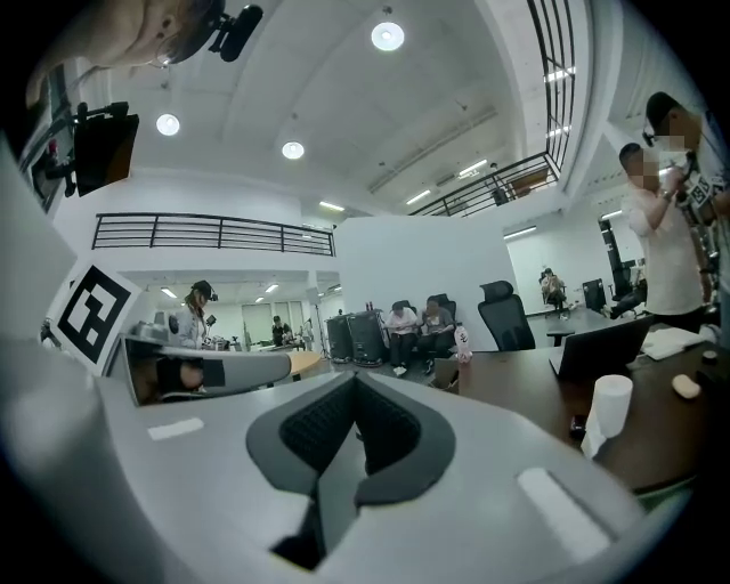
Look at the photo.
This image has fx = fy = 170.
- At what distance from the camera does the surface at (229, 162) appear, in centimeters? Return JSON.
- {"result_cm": 353.1}
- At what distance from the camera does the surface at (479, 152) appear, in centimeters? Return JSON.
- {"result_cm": 485.0}
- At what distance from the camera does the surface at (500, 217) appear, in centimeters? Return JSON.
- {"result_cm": 322.9}
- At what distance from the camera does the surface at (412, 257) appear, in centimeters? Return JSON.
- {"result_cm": 324.3}
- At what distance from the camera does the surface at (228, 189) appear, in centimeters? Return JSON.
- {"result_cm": 375.4}
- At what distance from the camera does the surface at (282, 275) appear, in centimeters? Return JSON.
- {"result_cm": 443.7}
